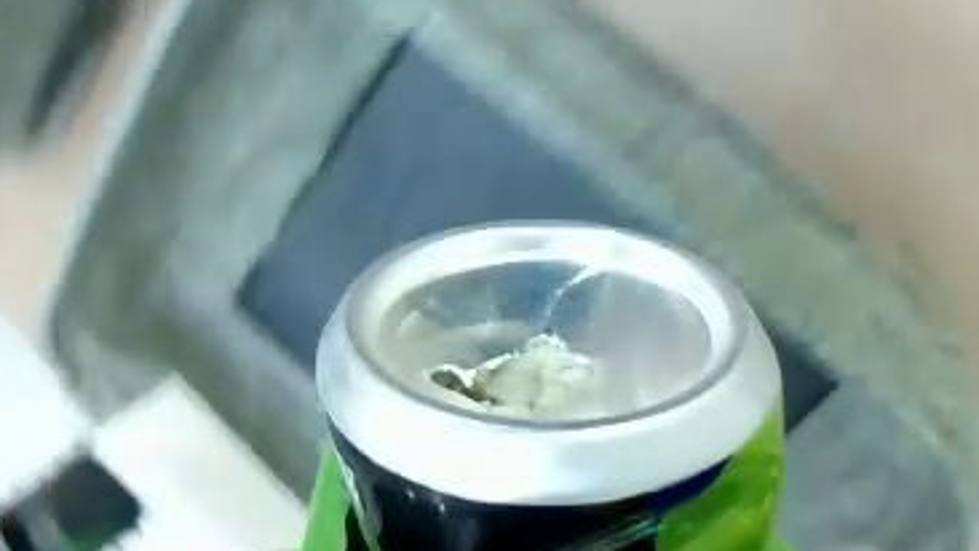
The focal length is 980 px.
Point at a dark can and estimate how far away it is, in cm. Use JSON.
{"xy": [549, 394], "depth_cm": 10.8}
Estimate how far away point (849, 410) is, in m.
0.318
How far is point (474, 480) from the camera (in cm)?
9.6
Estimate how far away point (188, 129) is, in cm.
34.1
